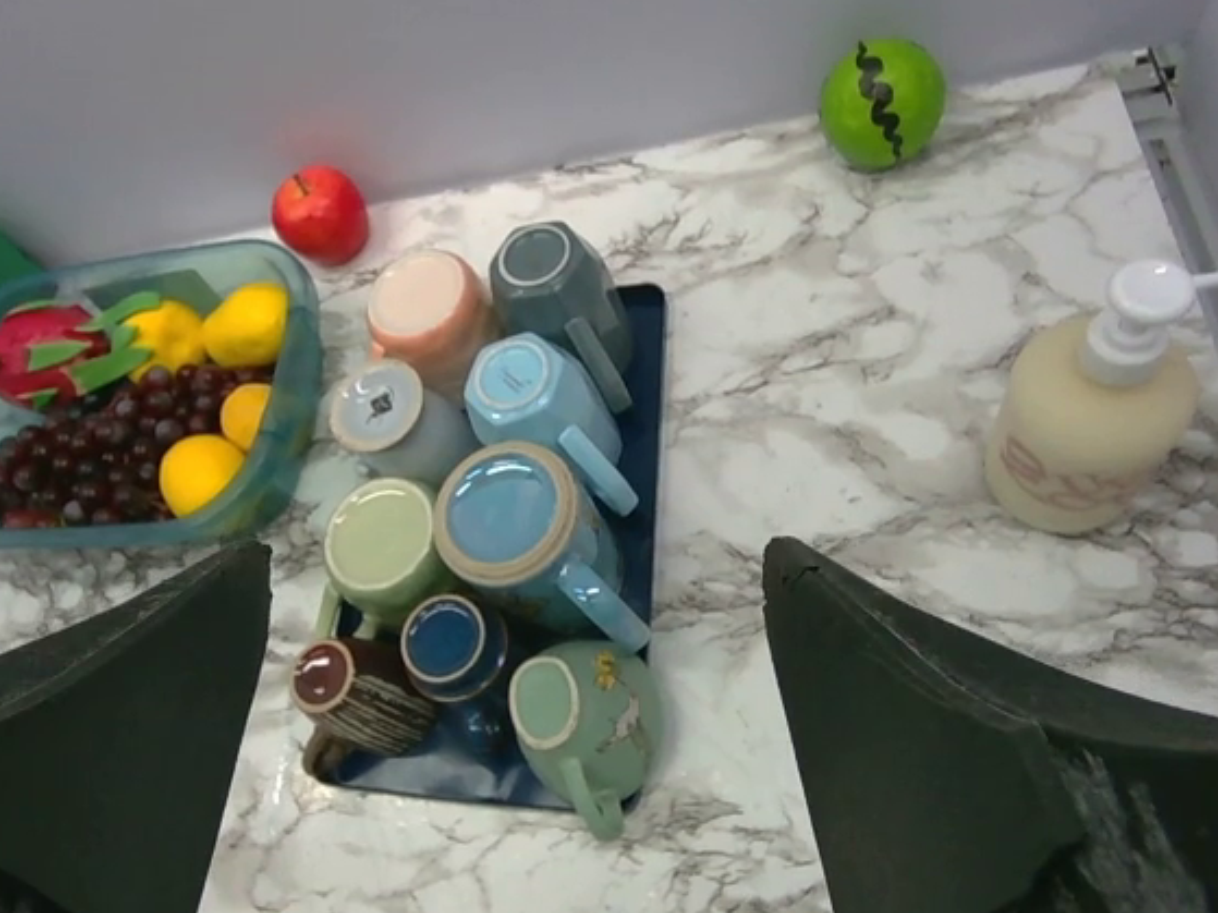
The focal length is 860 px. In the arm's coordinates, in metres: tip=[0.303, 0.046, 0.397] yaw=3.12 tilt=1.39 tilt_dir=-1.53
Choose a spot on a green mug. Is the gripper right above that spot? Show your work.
Green mug: pixel (582, 700)
Going straight down, the gripper lands at: (747, 800)
Offset right in the picture ≈ -0.073 m
Offset up in the picture ≈ 0.045 m
Picture right, in the arm's axes = (cos(yaw), sin(yaw)) = (cos(3.12), sin(3.12)) = (-1.000, 0.022)
Picture up, in the arm's axes = (-sin(yaw), cos(yaw)) = (-0.022, -1.000)
Move = offset right · picture right + offset up · picture up = -0.073 · (-1.000, 0.022) + 0.045 · (-0.022, -1.000) = (0.072, -0.047) m
Goal = tip + move = (0.303, 0.046) + (0.072, -0.047) = (0.375, -0.001) m
Distance to move = √(0.072² + (-0.047)²) = 0.086 m
Lined up (within 0.02 m)? 0.086 ≥ 0.02, so no
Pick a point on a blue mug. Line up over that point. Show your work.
Blue mug: pixel (530, 391)
Going straight down, the gripper lands at: (747, 800)
Offset right in the picture ≈ -0.088 m
Offset up in the picture ≈ 0.212 m
Picture right, in the arm's axes = (cos(yaw), sin(yaw)) = (cos(3.12), sin(3.12)) = (-1.000, 0.022)
Picture up, in the arm's axes = (-sin(yaw), cos(yaw)) = (-0.022, -1.000)
Move = offset right · picture right + offset up · picture up = -0.088 · (-1.000, 0.022) + 0.212 · (-0.022, -1.000) = (0.083, -0.214) m
Goal = tip + move = (0.303, 0.046) + (0.083, -0.214) = (0.386, -0.168) m
Distance to move = √(0.083² + (-0.214)²) = 0.230 m
Already lined up (within 0.02 m)? 0.230 ≥ 0.02, so no
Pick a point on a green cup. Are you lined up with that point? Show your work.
Green cup: pixel (384, 569)
Going straight down, the gripper lands at: (747, 800)
Offset right in the picture ≈ -0.184 m
Offset up in the picture ≈ 0.123 m
Picture right, in the arm's axes = (cos(yaw), sin(yaw)) = (cos(3.12), sin(3.12)) = (-1.000, 0.022)
Picture up, in the arm's axes = (-sin(yaw), cos(yaw)) = (-0.022, -1.000)
Move = offset right · picture right + offset up · picture up = -0.184 · (-1.000, 0.022) + 0.123 · (-0.022, -1.000) = (0.181, -0.127) m
Goal = tip + move = (0.303, 0.046) + (0.181, -0.127) = (0.484, -0.081) m
Distance to move = √(0.181² + (-0.127)²) = 0.221 m
Lined up (within 0.02 m)? 0.221 ≥ 0.02, so no
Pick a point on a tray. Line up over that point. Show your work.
Tray: pixel (434, 772)
Going straight down, the gripper lands at: (747, 800)
Offset right in the picture ≈ -0.188 m
Offset up in the picture ≈ 0.023 m
Picture right, in the arm's axes = (cos(yaw), sin(yaw)) = (cos(3.12), sin(3.12)) = (-1.000, 0.022)
Picture up, in the arm's axes = (-sin(yaw), cos(yaw)) = (-0.022, -1.000)
Move = offset right · picture right + offset up · picture up = -0.188 · (-1.000, 0.022) + 0.023 · (-0.022, -1.000) = (0.187, -0.027) m
Goal = tip + move = (0.303, 0.046) + (0.187, -0.027) = (0.490, 0.019) m
Distance to move = √(0.187² + (-0.027)²) = 0.189 m
Already lined up (within 0.02 m)? 0.189 ≥ 0.02, so no
